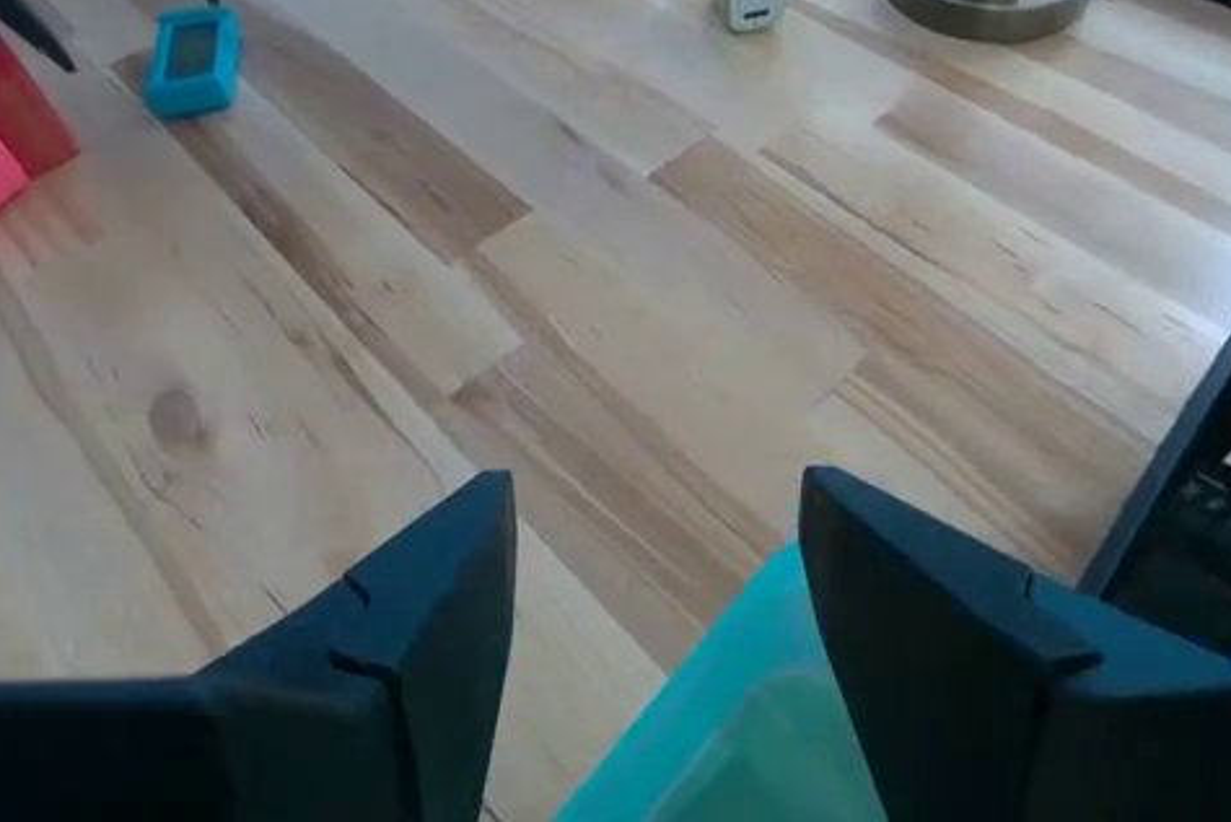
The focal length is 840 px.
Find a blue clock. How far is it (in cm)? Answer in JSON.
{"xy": [200, 42], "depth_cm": 40.0}
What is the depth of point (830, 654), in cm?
9.7
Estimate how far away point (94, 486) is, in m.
0.28
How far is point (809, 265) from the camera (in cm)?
31.5
